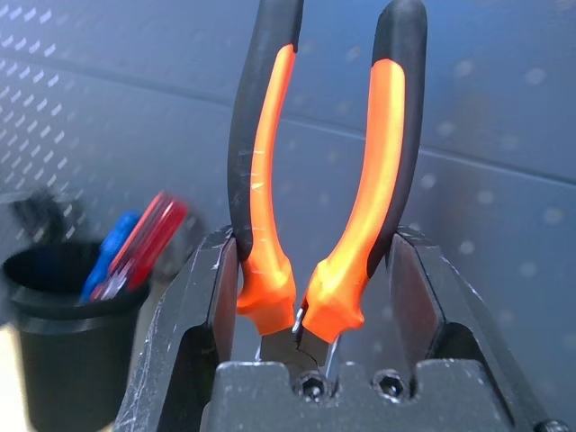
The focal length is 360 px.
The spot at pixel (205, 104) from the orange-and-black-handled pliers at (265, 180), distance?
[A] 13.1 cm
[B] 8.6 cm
A
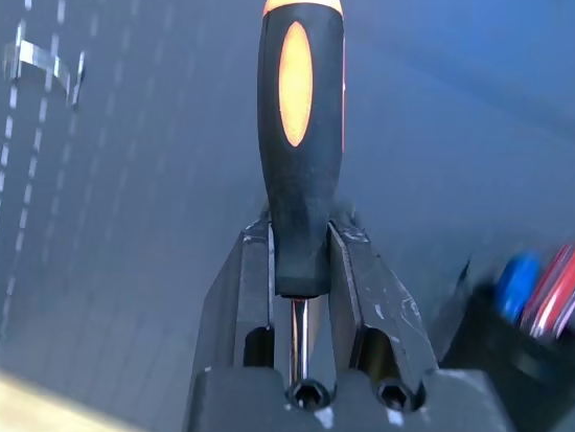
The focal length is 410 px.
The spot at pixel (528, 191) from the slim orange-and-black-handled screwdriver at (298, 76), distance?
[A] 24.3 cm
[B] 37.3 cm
A
